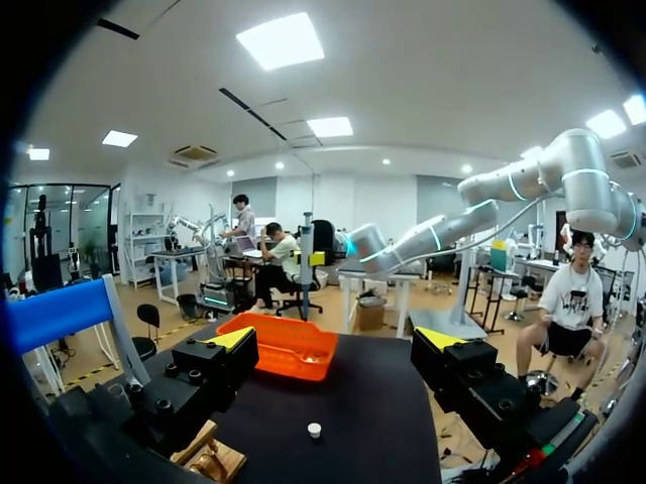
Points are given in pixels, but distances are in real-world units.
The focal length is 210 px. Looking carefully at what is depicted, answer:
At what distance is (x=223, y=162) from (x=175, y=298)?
2.92 m

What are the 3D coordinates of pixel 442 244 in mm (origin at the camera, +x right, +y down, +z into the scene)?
(333, -22, 592)

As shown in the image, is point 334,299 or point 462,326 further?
point 334,299

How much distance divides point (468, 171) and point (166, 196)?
7.01 m

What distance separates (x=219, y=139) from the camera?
287.4 centimetres

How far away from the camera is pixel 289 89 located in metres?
1.79

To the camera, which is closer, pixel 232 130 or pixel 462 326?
pixel 462 326

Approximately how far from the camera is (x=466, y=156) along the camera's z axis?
313.7 centimetres

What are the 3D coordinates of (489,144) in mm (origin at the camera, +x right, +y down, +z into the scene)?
(2572, -1771, 2504)

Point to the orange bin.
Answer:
(288, 348)

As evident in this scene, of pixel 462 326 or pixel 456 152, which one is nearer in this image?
pixel 462 326

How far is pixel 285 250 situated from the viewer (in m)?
2.43

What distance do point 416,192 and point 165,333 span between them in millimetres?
5624

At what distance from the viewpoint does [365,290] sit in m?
3.00

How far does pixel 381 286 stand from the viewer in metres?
3.00

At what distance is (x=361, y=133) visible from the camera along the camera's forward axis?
3.03m

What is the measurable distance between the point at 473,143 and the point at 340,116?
87.90 inches

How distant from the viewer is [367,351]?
561 mm

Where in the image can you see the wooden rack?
(214,461)
